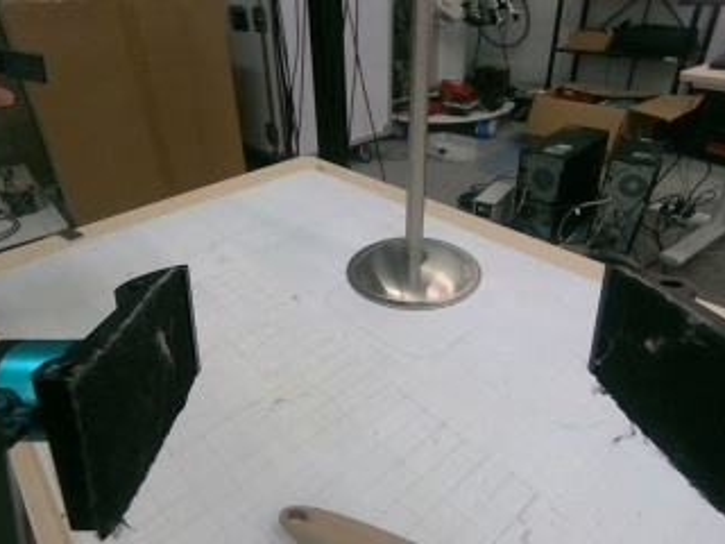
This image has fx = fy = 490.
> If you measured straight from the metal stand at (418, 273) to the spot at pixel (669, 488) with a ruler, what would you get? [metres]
About 0.289 metres.
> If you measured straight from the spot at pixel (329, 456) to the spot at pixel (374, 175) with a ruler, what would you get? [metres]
About 2.352 metres.
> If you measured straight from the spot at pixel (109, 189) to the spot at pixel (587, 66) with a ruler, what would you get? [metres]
About 2.882 metres.
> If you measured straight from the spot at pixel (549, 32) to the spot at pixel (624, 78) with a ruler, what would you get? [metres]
About 0.554 metres.
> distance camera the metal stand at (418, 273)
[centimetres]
About 53.7 centimetres.
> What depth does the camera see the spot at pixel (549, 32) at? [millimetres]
About 3198 millimetres.
